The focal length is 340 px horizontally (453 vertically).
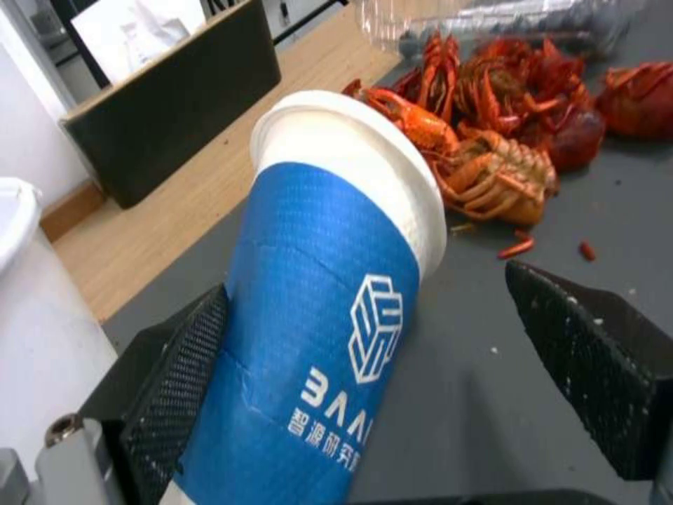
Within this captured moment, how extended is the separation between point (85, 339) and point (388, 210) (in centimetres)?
14.0

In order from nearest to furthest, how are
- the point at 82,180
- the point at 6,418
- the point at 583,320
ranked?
the point at 583,320 → the point at 6,418 → the point at 82,180

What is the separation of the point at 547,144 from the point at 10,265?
238 mm

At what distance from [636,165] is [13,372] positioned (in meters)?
0.278

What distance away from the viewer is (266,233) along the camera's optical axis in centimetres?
11.0

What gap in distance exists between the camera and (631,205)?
16.3 cm

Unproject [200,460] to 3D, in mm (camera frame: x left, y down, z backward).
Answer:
(40, 44, -98)

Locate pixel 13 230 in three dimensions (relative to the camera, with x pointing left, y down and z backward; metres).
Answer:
(0.115, -0.008, -0.119)

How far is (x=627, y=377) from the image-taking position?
70mm

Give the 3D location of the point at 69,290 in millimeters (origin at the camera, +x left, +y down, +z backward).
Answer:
(121, 11, -152)

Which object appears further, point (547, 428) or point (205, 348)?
point (547, 428)

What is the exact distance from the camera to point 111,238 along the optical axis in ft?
1.092

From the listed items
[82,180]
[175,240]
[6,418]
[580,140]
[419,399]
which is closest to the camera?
[6,418]

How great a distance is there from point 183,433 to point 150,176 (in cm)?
33.2

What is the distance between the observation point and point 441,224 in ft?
0.396

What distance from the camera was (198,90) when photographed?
372mm

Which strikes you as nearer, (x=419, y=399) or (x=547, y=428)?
(x=547, y=428)

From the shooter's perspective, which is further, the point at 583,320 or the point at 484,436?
the point at 484,436

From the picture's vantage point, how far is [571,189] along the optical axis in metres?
0.181

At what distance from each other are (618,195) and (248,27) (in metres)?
0.373

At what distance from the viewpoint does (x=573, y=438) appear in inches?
4.66

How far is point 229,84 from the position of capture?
393mm
